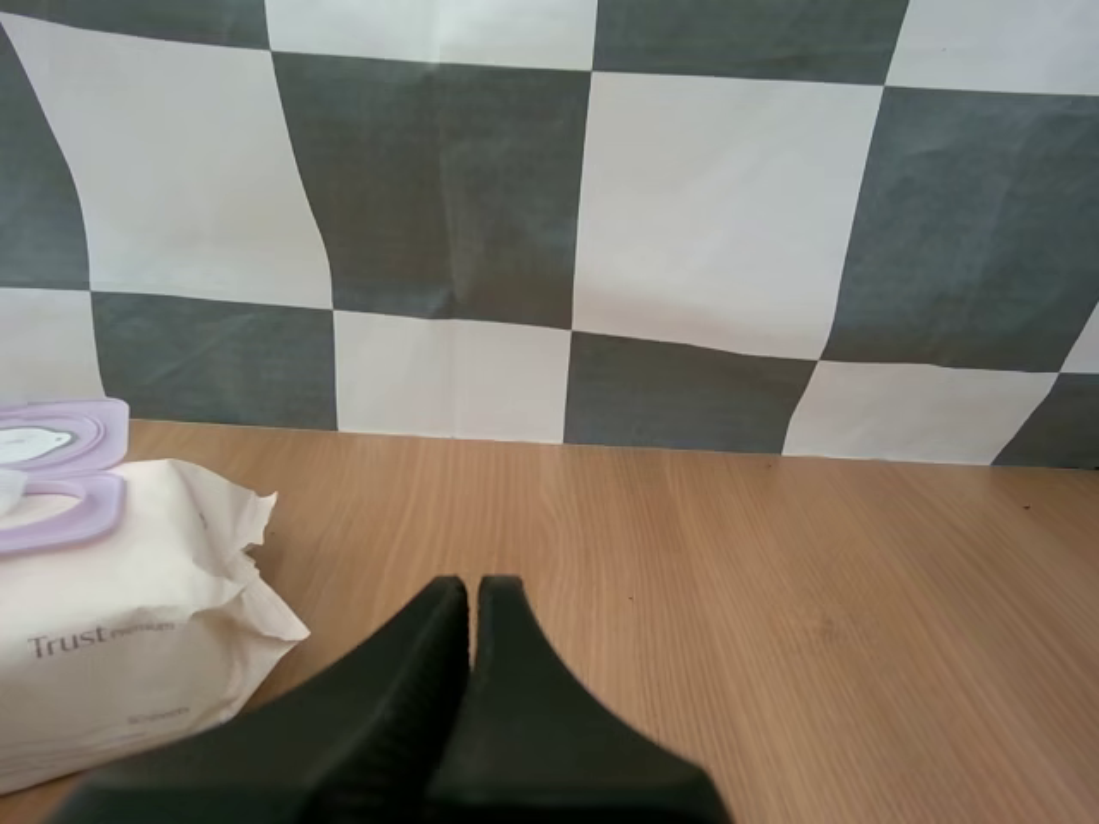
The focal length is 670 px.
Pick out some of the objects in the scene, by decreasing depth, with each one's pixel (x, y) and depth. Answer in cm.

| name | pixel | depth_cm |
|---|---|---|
| black and white checkered cloth | [790, 227] | 37.8 |
| white wet wipes pack | [155, 630] | 22.0 |

